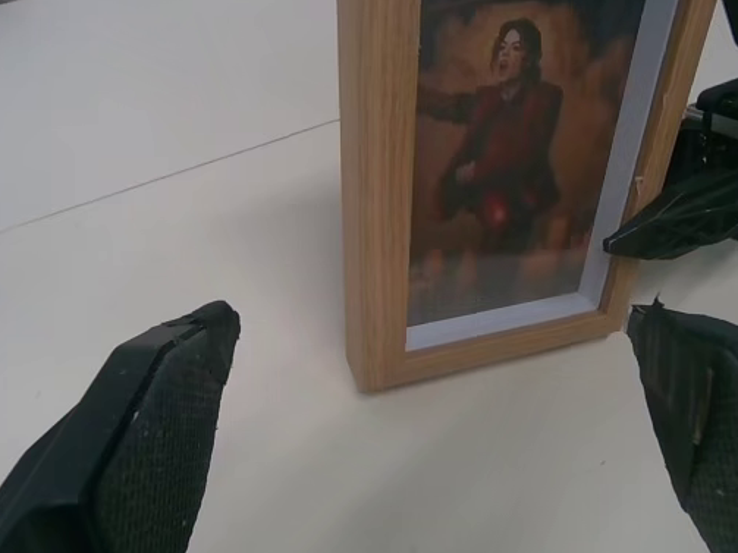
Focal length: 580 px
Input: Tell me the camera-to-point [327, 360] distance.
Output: 22.7 cm
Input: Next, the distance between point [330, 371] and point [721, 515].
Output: 16.1 cm
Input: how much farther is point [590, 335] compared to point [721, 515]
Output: 16.5 cm
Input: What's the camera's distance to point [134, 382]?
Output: 7.0 cm
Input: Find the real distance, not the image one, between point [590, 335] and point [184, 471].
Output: 19.8 cm
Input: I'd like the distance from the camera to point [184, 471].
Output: 7.9 cm
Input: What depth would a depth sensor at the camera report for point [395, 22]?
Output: 15.1 cm
